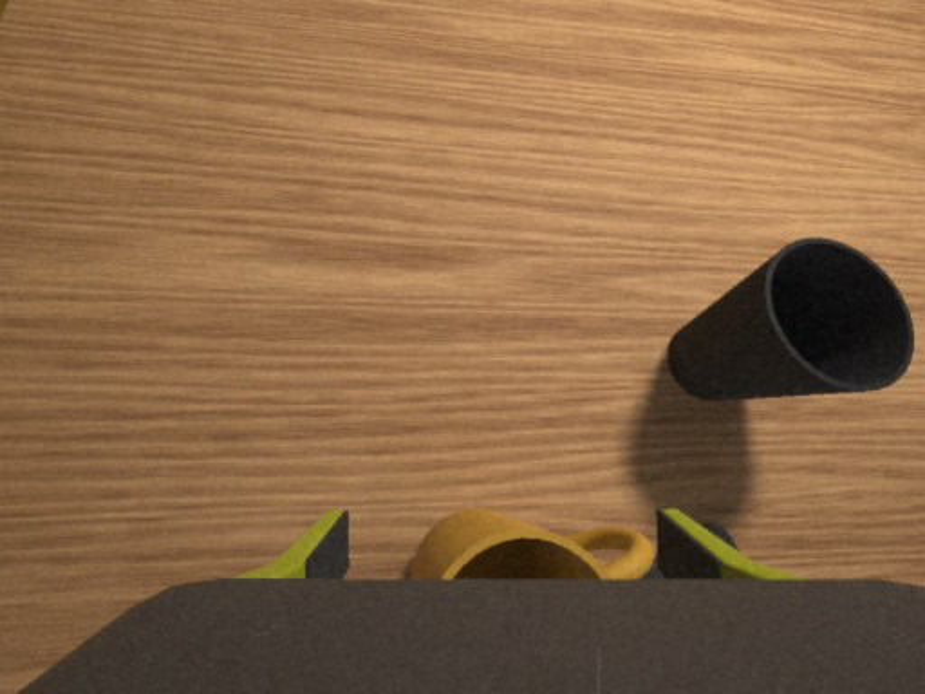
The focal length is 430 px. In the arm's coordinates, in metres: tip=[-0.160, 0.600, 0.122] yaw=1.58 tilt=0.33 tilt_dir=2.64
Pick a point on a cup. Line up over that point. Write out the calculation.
Cup: at (813, 315)
Where the gripper would land: (446, 505)
Error right in the picture ≈ 0.211 m
Error up in the picture ≈ 0.106 m
Picture right, in the arm's axes = (cos(yaw), sin(yaw)) = (cos(1.58), sin(1.58)) = (-0.009, 1.000)
Picture up, in the arm's axes = (-sin(yaw), cos(yaw)) = (-1.000, -0.009)
Move = error right × picture right + error up × picture up = 0.211 × (-0.009, 1.000) + 0.106 × (-1.000, -0.009) = (-0.108, 0.210) m
Goal = tip + move = (-0.160, 0.600) + (-0.108, 0.210) = (-0.268, 0.810) m
Distance to move = √((-0.108)² + 0.210²) = 0.236 m
Lined up before the move (within 0.02 m)? 0.236 ≥ 0.02, so no
